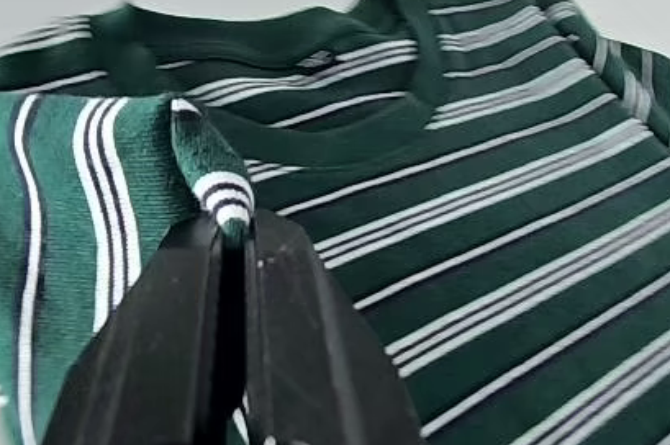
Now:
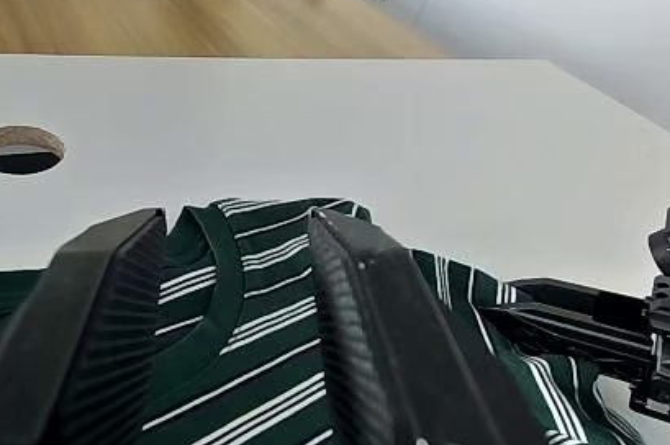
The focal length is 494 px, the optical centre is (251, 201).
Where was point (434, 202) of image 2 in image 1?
[645, 6]
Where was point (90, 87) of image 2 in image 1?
out of view
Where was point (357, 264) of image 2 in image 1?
on the gripper
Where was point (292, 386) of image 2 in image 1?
[509, 170]
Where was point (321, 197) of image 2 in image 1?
out of view
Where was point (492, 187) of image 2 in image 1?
out of view
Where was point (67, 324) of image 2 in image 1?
on the gripper
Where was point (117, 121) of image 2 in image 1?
out of view
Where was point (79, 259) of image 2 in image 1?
on the gripper
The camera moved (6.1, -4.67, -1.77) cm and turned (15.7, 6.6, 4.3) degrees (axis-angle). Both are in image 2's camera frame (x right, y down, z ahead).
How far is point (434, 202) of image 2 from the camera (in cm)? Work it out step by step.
Same point in image 1: (645, 6)
Lens distortion: small
Corrected for the turn = (645, 6) rotated by (-15.7, -6.6, -4.3) degrees = (529, 137)
Disparity in x = 529 - 434 = 95 px
Pixels from centre = 529 - 251 = 278 px
Depth = (focal length × move right - pixels from centre × move ahead) / disparity = (494 × 6.1 - 278 × (-1.77)) / 95 = (3013.4 - (-492.06)) / 95 = 3505.46 / 95 = 36.9 cm
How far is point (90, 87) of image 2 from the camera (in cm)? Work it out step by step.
Same point in image 1: out of view, so can't triangulate
Estimated depth ≈ 37.3 cm
